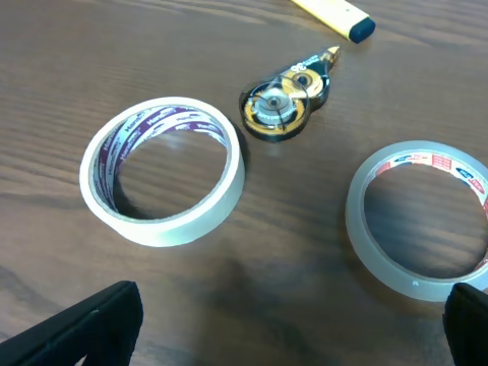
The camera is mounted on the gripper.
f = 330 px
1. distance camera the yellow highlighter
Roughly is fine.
approx. 27 cm
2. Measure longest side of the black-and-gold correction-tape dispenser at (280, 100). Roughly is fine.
approx. 7 cm
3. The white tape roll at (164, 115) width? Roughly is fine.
approx. 9 cm
